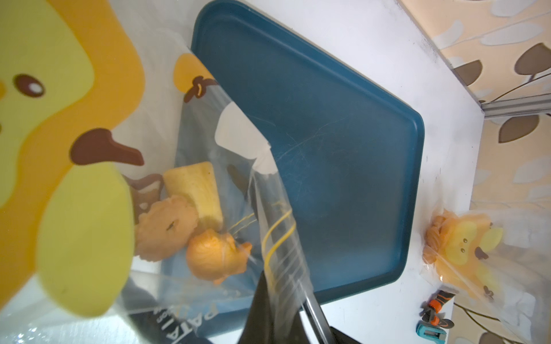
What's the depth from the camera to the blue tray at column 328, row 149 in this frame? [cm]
~23.0cm

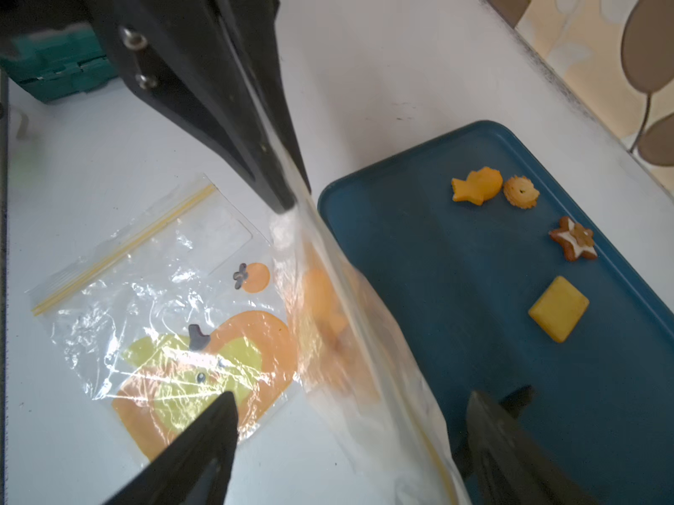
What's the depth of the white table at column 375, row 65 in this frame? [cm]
~39.8cm

